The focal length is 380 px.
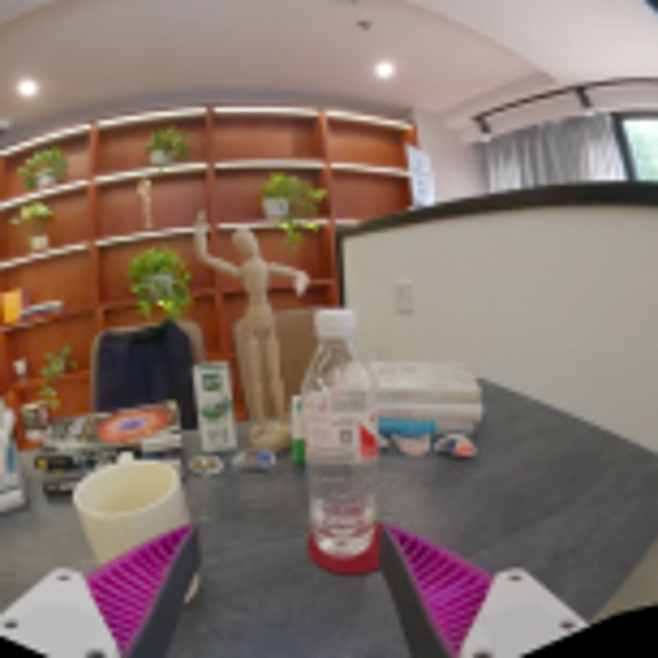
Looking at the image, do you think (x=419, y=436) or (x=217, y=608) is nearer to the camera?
(x=217, y=608)

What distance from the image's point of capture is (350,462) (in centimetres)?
28.3

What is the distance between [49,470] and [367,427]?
0.448m

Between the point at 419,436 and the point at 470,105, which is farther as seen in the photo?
the point at 470,105

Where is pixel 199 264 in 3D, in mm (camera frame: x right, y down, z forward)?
(-848, -451, 2401)

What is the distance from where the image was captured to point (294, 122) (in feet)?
8.205

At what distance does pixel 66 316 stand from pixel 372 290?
2032 mm

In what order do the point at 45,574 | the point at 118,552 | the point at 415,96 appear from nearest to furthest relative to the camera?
the point at 118,552
the point at 45,574
the point at 415,96

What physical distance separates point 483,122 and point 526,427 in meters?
2.992

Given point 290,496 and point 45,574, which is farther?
point 290,496

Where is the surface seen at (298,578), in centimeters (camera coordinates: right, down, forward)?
(-2.2, 21.8, 27.8)

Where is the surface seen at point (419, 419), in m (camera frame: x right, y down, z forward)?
(0.142, 0.136, 0.561)

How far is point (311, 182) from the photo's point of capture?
2.596 metres

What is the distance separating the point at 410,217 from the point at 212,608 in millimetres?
1033

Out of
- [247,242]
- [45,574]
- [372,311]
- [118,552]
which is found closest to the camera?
[118,552]

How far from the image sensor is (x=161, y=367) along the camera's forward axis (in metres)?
1.021

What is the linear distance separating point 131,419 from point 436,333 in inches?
30.79

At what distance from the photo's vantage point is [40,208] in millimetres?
1823

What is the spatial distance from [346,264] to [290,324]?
0.434 metres

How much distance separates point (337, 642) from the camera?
0.668ft

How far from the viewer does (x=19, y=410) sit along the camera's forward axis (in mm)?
1958

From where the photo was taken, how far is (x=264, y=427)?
565 millimetres

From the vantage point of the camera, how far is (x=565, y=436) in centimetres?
51.6
